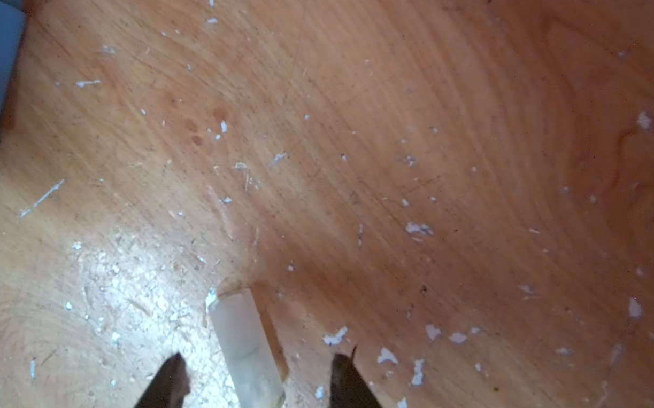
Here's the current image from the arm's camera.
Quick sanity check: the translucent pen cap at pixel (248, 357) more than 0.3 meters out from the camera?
No.

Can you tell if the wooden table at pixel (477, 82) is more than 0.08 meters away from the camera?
Yes.

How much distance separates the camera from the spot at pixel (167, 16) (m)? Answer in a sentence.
It's about 0.114 meters away.

